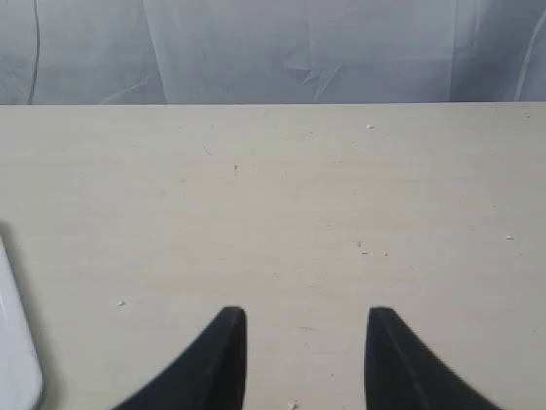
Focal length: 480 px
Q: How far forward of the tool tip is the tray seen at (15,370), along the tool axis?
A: Looks like 15.5 cm.
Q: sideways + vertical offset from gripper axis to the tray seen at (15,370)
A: Move 18.6 cm to the left and 13.0 cm down.
